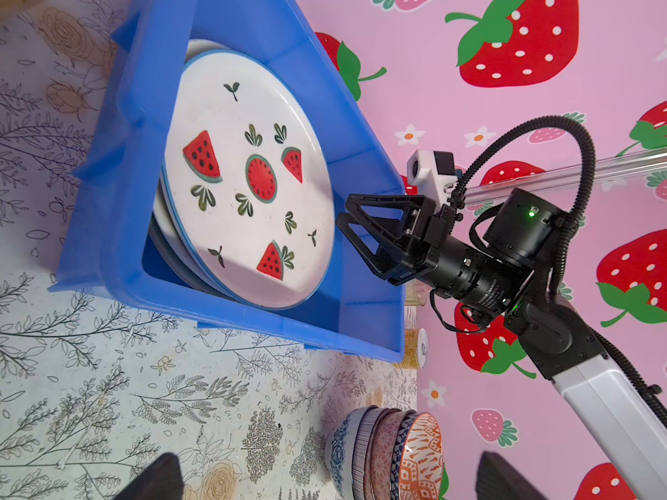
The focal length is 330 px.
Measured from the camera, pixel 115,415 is 21.1 centimeters away.
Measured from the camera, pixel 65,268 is 19.0 centimeters away.
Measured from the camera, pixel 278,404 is 35.0 centimeters away.
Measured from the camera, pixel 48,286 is 19.2 centimeters away.
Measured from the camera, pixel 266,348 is 34.4 centimeters away.
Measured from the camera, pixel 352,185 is 49.1 centimeters away.
